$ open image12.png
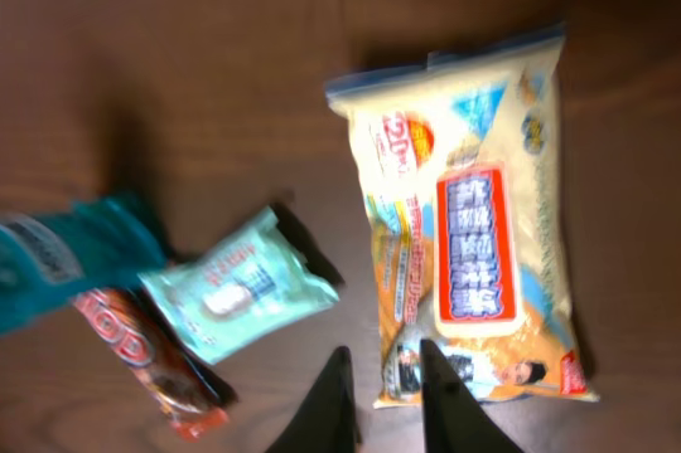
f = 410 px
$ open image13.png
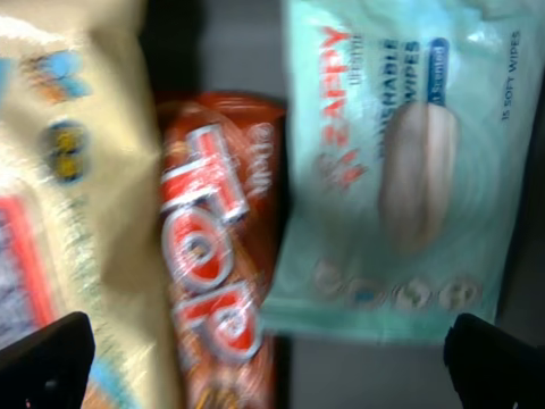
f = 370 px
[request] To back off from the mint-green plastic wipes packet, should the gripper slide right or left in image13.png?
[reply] left
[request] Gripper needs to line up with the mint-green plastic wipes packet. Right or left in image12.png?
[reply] left
